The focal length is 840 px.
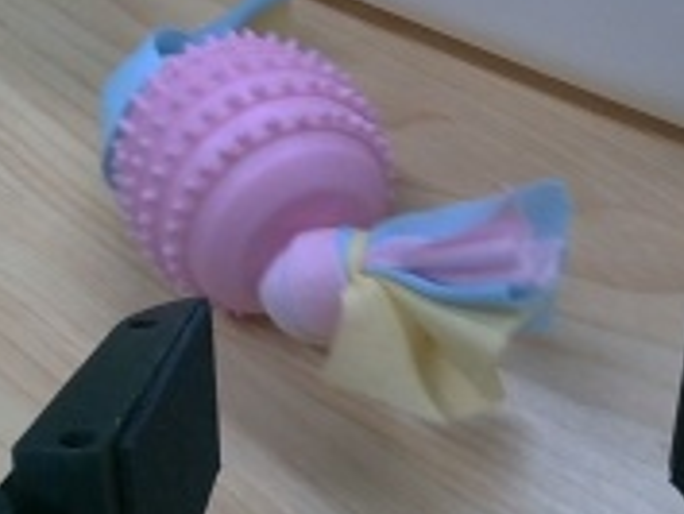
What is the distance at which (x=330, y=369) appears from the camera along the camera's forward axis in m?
0.142

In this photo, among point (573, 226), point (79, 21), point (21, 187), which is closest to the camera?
point (573, 226)

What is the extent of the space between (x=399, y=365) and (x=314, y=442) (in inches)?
1.60

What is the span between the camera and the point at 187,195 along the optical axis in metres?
0.156

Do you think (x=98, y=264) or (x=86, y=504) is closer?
(x=86, y=504)

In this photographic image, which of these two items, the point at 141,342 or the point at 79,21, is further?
the point at 79,21

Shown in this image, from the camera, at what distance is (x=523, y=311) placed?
0.462 ft

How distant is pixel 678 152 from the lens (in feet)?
0.698

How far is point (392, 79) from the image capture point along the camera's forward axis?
0.238 metres

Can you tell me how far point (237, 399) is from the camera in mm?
183

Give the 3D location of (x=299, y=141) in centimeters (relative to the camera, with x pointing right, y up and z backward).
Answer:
(-0.8, 2.1, -15.7)

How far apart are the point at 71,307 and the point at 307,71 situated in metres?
0.083

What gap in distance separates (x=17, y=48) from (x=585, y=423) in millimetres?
198

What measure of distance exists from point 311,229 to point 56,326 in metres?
0.076

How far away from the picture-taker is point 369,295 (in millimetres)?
145

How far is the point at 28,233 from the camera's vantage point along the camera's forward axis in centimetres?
21.7

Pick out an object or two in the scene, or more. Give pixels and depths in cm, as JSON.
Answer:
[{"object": "pink toy", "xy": [264, 183], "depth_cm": 15.4}]

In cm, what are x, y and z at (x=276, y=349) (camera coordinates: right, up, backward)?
(-1.5, -2.1, -19.0)
